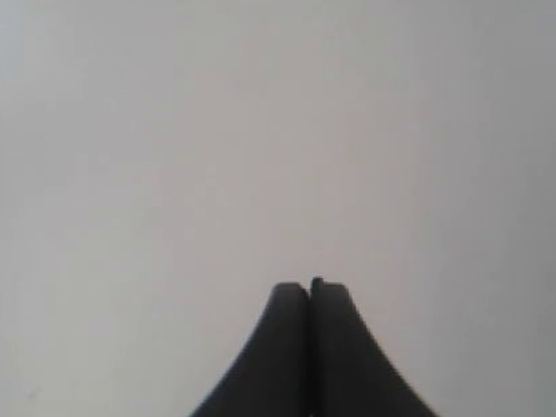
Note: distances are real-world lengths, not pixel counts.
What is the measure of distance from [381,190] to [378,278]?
37mm

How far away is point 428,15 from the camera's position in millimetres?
299

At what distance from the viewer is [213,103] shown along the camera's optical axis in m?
0.289

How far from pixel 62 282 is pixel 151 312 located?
0.038m

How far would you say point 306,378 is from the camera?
9.1 cm

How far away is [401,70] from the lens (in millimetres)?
293

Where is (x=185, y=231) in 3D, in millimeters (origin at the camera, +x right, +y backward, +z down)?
(-39, -277, 10)

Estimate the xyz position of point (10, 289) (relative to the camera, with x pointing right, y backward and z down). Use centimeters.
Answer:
(-10.7, -27.1, 3.2)

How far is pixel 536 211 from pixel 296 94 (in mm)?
115

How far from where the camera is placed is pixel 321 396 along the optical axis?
8.7 cm

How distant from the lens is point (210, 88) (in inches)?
11.43

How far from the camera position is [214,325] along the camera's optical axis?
269 millimetres

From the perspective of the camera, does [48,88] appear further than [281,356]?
Yes

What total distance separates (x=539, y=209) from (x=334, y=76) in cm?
10.5

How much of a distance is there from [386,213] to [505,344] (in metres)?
0.070

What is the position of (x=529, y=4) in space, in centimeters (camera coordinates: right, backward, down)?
(11.8, -30.0, -9.5)

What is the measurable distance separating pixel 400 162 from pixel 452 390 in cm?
9.5

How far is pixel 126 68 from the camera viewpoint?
29.2 centimetres

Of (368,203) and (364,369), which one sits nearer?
(364,369)

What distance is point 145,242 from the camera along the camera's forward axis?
0.905 ft
